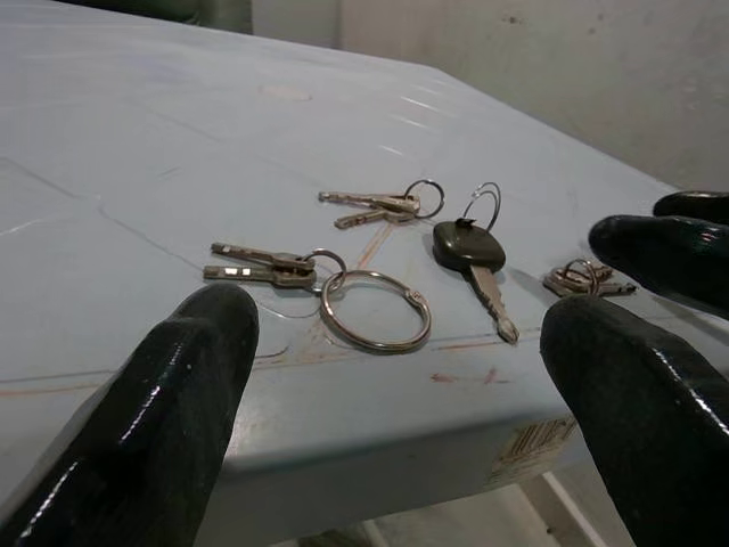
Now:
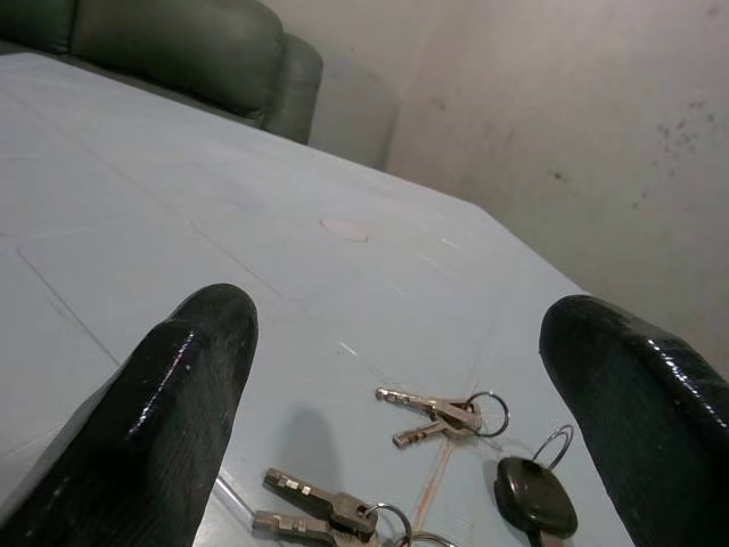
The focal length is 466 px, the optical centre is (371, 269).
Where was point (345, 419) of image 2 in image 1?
[288, 215]
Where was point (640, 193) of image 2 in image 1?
[596, 16]
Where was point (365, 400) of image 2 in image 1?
[308, 203]
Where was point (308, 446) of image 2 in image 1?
[252, 232]
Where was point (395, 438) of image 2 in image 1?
[336, 221]
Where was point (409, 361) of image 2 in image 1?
[352, 176]
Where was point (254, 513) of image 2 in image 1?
[204, 269]
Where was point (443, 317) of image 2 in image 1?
[390, 147]
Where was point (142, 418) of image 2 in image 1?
on the gripper
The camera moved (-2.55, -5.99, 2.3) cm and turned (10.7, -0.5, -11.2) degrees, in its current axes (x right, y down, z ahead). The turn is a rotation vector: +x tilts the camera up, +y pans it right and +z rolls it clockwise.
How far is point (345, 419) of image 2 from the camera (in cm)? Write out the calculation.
In image 1: (288, 215)
Lens distortion: small
With the camera's turn undone = (288, 215) rotated by (-10.7, 0.5, 11.2) degrees = (296, 287)
Parallax in y = 287 − 419 = -132 px
Pixels from centre = 287 − 269 = 18 px
Depth = (focal length × move down − pixels from centre × move ahead) ÷ parallax = (466 × (-5.99) − 18 × 2.3) ÷ (-132) = (-2791.34 − 41.4) ÷ (-132) = -2832.74 ÷ (-132) = 21.5 cm
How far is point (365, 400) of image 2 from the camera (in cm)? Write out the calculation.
In image 1: (308, 203)
Lens distortion: small
With the camera's turn undone = (308, 203) rotated by (-10.7, 0.5, 11.2) degrees = (318, 280)
Parallax in y = 280 − 400 = -120 px
Pixels from centre = 280 − 269 = 11 px
Depth = (focal length × move down − pixels from centre × move ahead) ÷ parallax = (466 × (-5.99) − 11 × 2.3) ÷ (-120) = (-2791.34 − 25.3) ÷ (-120) = -2816.64 ÷ (-120) = 23.5 cm
